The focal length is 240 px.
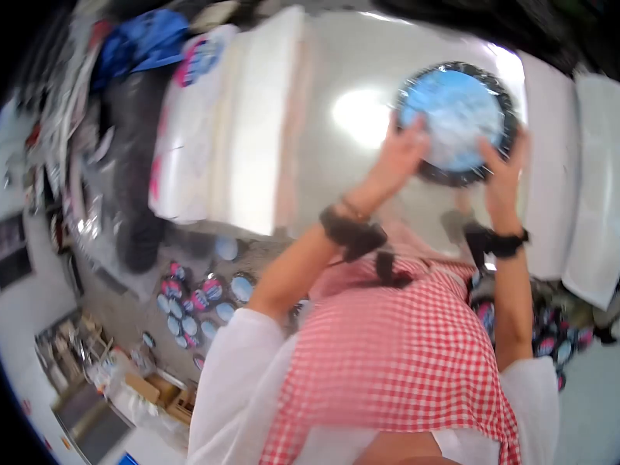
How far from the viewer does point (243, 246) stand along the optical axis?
1.237m

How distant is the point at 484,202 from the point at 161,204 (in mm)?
599

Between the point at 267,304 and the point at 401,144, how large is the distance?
28.7 centimetres

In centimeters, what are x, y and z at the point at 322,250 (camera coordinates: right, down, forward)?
(1.7, 2.4, 31.9)

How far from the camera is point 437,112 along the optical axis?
27.3cm

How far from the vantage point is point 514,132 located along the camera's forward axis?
0.204 meters

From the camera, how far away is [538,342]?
31.98 inches

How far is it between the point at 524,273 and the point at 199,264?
0.860 meters

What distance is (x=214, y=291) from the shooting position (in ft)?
4.382

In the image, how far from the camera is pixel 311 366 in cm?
18.4

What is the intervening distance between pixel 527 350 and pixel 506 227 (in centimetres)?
19.1

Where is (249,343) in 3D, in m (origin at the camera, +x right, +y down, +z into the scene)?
(-0.067, 0.116, 0.228)

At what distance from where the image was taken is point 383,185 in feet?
0.944

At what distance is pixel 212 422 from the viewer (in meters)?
0.138

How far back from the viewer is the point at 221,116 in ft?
1.406

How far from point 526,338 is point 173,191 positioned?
2.191ft

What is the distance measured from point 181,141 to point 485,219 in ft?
1.822

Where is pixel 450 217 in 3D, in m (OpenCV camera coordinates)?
(0.261, -0.030, 0.391)
